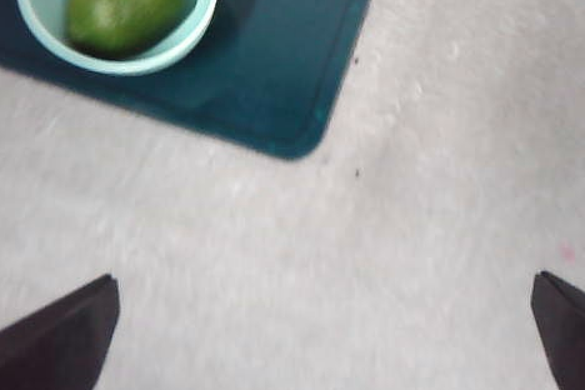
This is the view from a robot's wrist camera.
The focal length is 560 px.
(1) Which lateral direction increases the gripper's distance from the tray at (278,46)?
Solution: right
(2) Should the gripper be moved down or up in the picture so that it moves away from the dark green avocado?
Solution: down
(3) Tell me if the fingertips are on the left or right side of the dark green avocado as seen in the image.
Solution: right
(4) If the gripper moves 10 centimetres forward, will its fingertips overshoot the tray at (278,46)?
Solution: Nope.
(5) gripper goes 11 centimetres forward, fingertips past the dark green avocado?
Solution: Nope.
